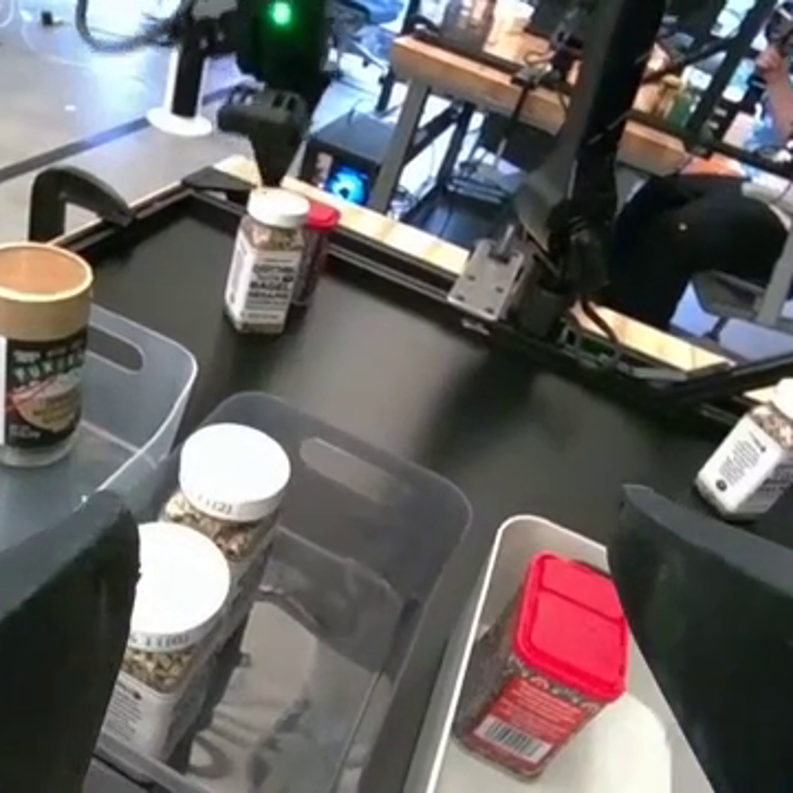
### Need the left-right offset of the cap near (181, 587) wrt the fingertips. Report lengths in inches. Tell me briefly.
2.1 inches to the left or so.

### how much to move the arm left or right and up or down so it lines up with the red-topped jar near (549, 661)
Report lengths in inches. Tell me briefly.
You'd go 3.6 inches to the right and 5.9 inches down.

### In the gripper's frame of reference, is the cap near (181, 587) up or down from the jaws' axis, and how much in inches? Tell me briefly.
That's 3.4 inches down, gripper frame.

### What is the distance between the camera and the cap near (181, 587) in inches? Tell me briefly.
Maybe 9.7 inches.

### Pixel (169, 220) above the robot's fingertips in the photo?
Yes.

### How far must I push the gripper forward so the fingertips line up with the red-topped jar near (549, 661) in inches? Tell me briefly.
Around 5.9 inches to go.

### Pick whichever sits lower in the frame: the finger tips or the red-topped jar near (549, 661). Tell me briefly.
In the frame, the red-topped jar near (549, 661) appears lower than the finger tips.

